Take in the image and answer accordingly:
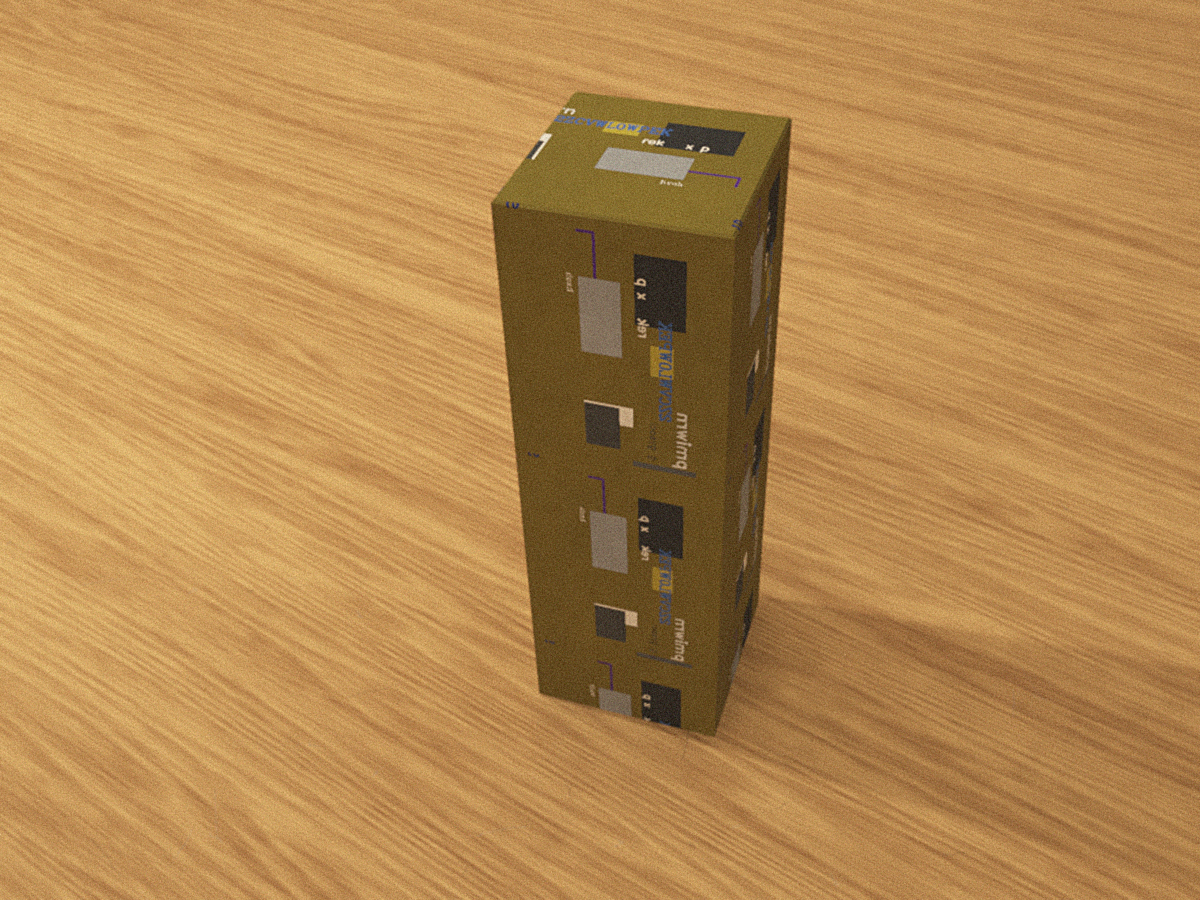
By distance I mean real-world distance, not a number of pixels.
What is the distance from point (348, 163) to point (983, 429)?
1.372 feet

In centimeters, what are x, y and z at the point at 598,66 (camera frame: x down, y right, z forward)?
(-25.9, -0.1, 88.8)

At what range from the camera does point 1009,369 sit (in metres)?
0.626

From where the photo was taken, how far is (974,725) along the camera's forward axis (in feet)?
1.550

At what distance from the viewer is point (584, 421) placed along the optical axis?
1.286 feet

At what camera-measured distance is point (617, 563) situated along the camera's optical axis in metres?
0.428

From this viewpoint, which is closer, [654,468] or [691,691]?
[654,468]

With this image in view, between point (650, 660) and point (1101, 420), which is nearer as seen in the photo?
point (650, 660)

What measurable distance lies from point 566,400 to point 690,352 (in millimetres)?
45

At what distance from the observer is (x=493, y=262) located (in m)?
0.711

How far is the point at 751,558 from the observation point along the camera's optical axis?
18.73 inches

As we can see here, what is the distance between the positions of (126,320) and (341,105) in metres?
0.248

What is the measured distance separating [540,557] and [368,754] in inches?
4.02

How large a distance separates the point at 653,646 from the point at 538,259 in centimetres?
15.4

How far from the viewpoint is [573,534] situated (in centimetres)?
42.6

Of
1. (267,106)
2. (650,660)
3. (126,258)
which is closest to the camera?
(650,660)

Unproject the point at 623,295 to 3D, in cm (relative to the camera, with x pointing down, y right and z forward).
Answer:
(-4.2, 0.6, 35.7)

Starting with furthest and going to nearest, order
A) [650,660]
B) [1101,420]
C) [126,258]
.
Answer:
[126,258], [1101,420], [650,660]

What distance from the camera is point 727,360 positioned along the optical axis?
0.360 meters

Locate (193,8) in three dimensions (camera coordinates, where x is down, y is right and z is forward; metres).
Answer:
(-0.330, -0.304, 0.985)

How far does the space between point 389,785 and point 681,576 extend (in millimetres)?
132

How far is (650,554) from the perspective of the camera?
420mm
